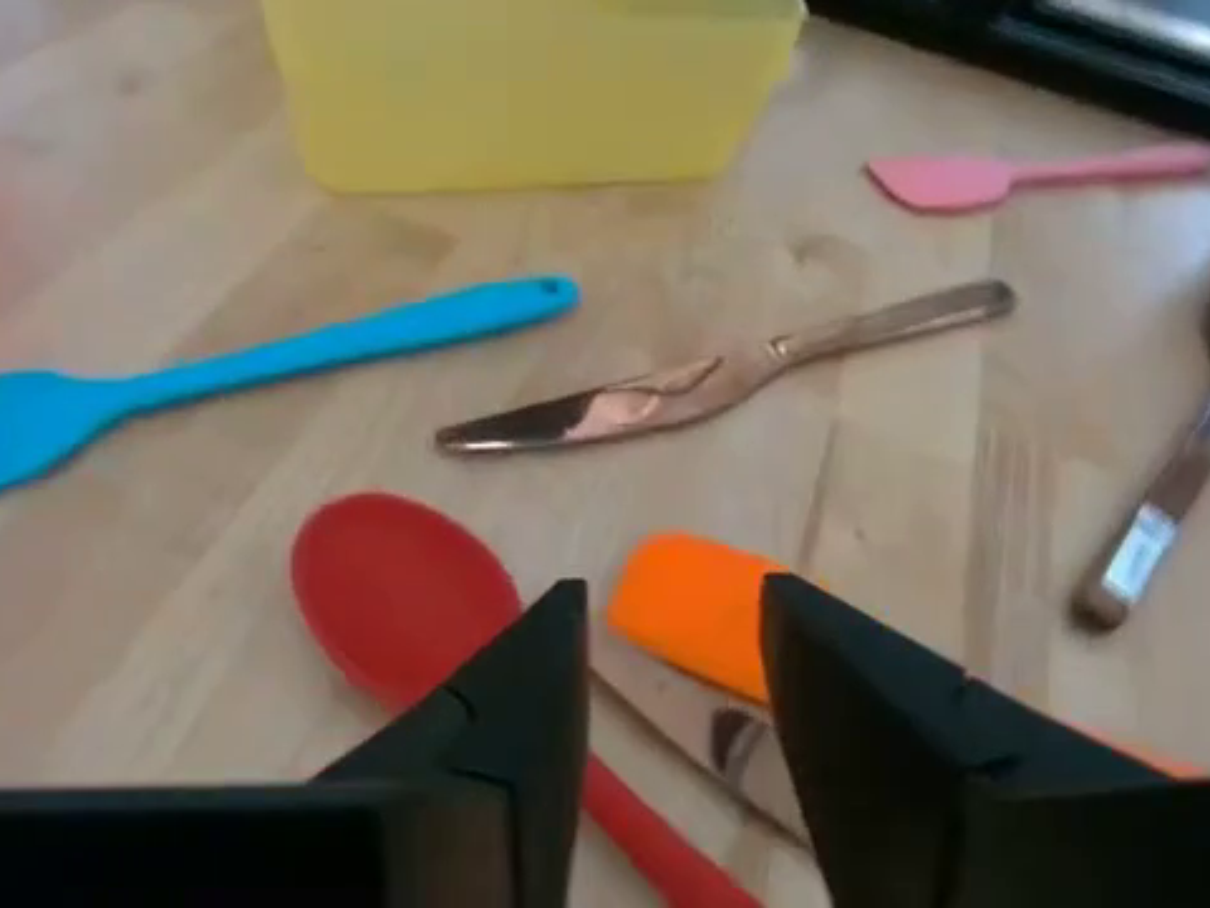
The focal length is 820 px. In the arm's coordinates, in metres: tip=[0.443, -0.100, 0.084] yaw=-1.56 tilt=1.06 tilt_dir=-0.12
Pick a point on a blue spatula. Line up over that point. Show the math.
Blue spatula: at (162, 399)
Spot straight below the gripper: (555, 804)
Gap right in the picture ≈ -0.109 m
Gap up in the picture ≈ 0.096 m
Picture right, in the arm's axes = (cos(yaw), sin(yaw)) = (cos(-1.56), sin(-1.56)) = (0.011, -1.000)
Picture up, in the arm's axes = (-sin(yaw), cos(yaw)) = (1.000, 0.011)
Move = gap right × picture right + gap up × picture up = -0.109 × (0.011, -1.000) + 0.096 × (1.000, 0.011) = (0.095, 0.110) m
New position = tip + move = (0.443, -0.100) + (0.095, 0.110) = (0.538, 0.010) m
Distance to move = √(0.095² + 0.110²) = 0.145 m
Lined up before moving (within 0.02 m)? 0.145 ≥ 0.02, so no
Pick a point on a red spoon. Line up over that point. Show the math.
Red spoon: at (389, 593)
Spot straight below the gripper: (555, 804)
Gap right in the picture ≈ -0.042 m
Gap up in the picture ≈ 0.039 m
Picture right, in the arm's axes = (cos(yaw), sin(yaw)) = (cos(-1.56), sin(-1.56)) = (0.011, -1.000)
Picture up, in the arm's axes = (-sin(yaw), cos(yaw)) = (1.000, 0.011)
Move = gap right × picture right + gap up × picture up = -0.042 × (0.011, -1.000) + 0.039 × (1.000, 0.011) = (0.039, 0.042) m
New position = tip + move = (0.443, -0.100) + (0.039, 0.042) = (0.482, -0.058) m
Distance to move = √(0.039² + 0.042²) = 0.057 m
Lined up before moving (within 0.02 m)? 0.057 ≥ 0.02, so no
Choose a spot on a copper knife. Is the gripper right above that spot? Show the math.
Copper knife: at (714, 387)
Spot straight below the gripper: (555, 804)
Gap right in the picture ≈ 0.045 m
Gap up in the picture ≈ 0.128 m
Picture right, in the arm's axes = (cos(yaw), sin(yaw)) = (cos(-1.56), sin(-1.56)) = (0.011, -1.000)
Picture up, in the arm's axes = (-sin(yaw), cos(yaw)) = (1.000, 0.011)
Move = gap right × picture right + gap up × picture up = 0.045 × (0.011, -1.000) + 0.128 × (1.000, 0.011) = (0.128, -0.044) m
New position = tip + move = (0.443, -0.100) + (0.128, -0.044) = (0.571, -0.144) m
Distance to move = √(0.128² + (-0.044)²) = 0.135 m
Lined up (within 0.02 m)? 0.135 ≥ 0.02, so no
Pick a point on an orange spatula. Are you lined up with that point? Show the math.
Orange spatula: at (694, 606)
Spot straight below the gripper: (555, 804)
Gap right in the picture ≈ 0.033 m
Gap up in the picture ≈ 0.048 m
Picture right, in the arm's axes = (cos(yaw), sin(yaw)) = (cos(-1.56), sin(-1.56)) = (0.011, -1.000)
Picture up, in the arm's axes = (-sin(yaw), cos(yaw)) = (1.000, 0.011)
Move = gap right × picture right + gap up × picture up = 0.033 × (0.011, -1.000) + 0.048 × (1.000, 0.011) = (0.048, -0.032) m
New position = tip + move = (0.443, -0.100) + (0.048, -0.032) = (0.491, -0.132) m
Distance to move = √(0.048² + (-0.032)²) = 0.058 m
Lined up (within 0.02 m)? 0.058 ≥ 0.02, so no
